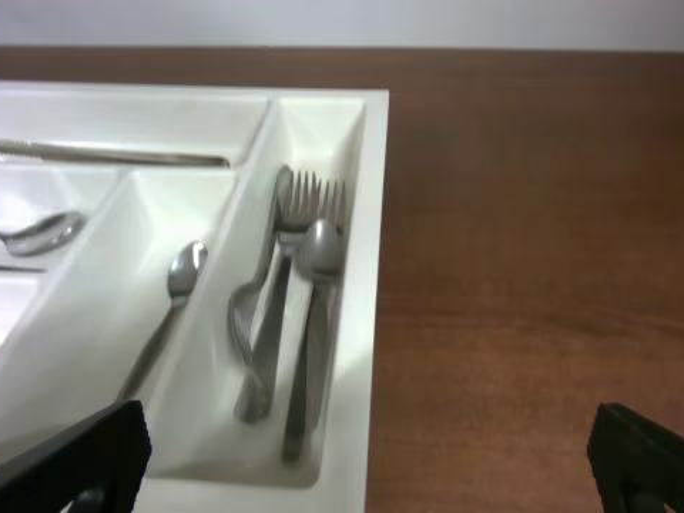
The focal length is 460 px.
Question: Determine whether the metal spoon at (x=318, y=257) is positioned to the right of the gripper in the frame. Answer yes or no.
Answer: No.

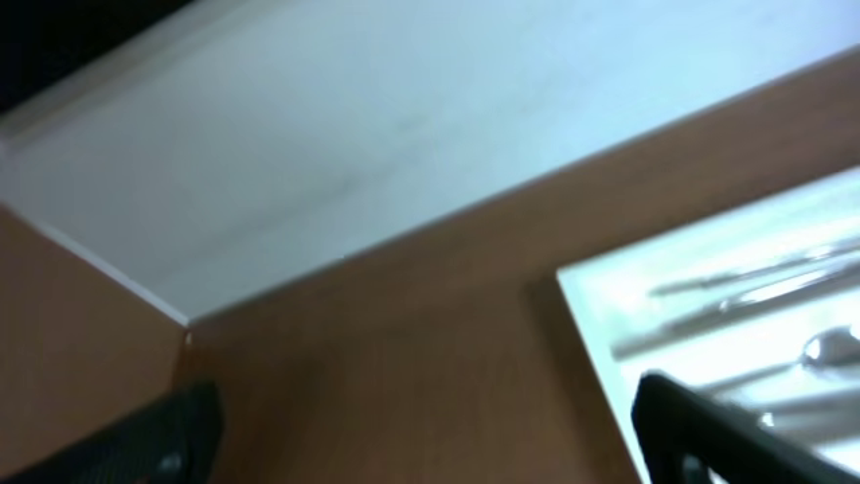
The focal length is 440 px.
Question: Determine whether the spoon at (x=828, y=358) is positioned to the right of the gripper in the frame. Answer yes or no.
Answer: Yes.

